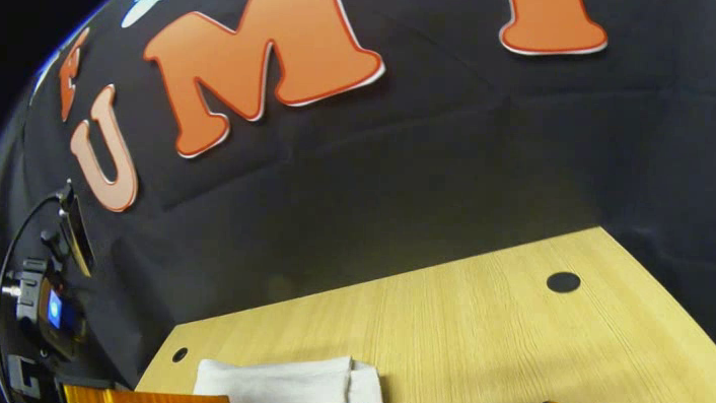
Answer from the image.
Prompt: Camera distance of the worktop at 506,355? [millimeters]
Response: Roughly 319 mm from the viewpoint.

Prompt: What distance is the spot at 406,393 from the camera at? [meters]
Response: Maybe 0.332 m.

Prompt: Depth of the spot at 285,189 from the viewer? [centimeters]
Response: Maybe 53.2 cm.

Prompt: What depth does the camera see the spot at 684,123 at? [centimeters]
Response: About 31.4 cm.

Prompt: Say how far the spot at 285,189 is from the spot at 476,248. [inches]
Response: About 13.8 in apart.

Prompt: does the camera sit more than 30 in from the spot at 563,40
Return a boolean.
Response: false

